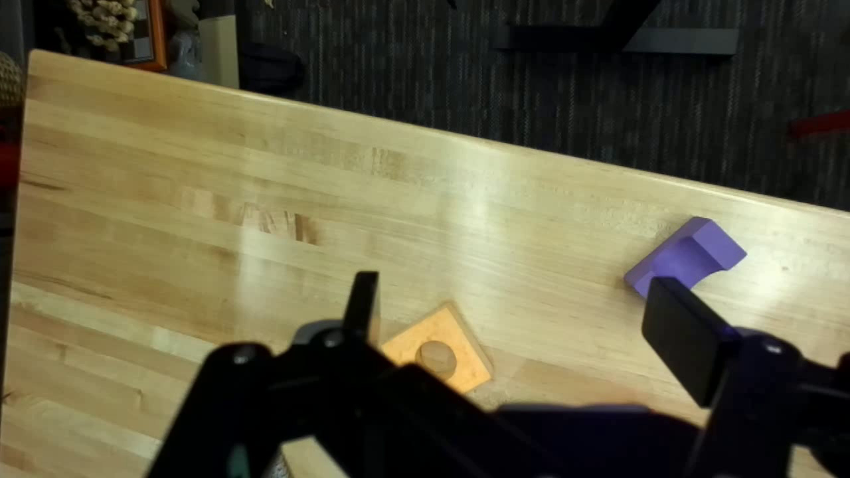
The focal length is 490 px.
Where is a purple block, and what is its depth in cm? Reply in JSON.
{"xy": [700, 251], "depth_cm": 37.1}
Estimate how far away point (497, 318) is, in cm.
44.8
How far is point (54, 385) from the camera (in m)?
0.584
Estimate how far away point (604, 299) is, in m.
0.426
